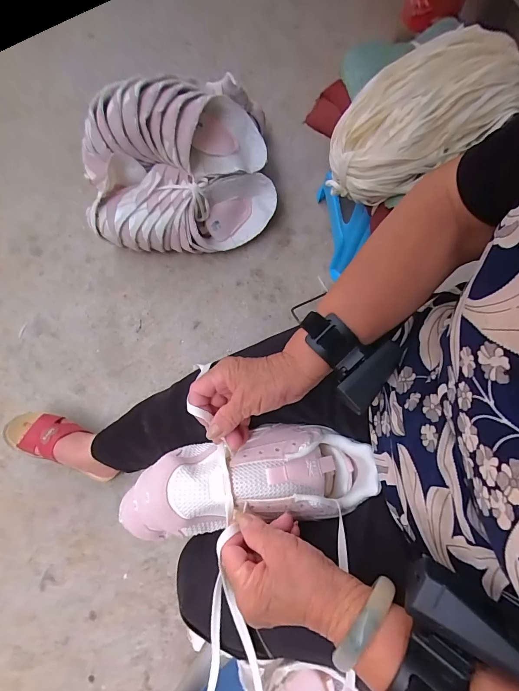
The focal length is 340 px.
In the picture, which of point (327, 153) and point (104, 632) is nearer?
point (104, 632)

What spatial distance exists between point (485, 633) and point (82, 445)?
0.624 m

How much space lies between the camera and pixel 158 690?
59.8cm

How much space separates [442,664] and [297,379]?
0.208 metres

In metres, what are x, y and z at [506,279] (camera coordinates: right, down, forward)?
(0.149, -0.040, 0.203)

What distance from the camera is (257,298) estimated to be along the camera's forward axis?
2.686ft

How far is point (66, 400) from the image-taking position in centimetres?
75.2

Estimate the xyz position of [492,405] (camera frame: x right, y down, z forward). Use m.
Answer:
(0.140, 0.036, 0.202)

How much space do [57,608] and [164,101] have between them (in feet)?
3.261

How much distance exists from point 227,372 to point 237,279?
0.554m

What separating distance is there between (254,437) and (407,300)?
0.207m

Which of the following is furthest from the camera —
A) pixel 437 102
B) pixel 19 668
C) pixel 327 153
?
pixel 327 153

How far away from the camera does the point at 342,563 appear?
1.021 ft

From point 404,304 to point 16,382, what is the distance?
830 millimetres

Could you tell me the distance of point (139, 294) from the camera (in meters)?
0.825

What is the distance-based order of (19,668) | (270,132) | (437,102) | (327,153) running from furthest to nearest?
(270,132), (327,153), (19,668), (437,102)

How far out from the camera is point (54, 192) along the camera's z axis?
855 mm

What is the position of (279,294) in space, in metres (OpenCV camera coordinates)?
(0.048, -0.126, 0.823)

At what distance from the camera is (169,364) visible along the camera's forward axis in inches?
30.05

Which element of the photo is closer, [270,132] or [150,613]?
[150,613]

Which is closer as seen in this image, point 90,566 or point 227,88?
point 90,566

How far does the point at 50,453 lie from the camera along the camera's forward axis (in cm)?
64.3

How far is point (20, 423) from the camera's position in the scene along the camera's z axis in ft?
2.204
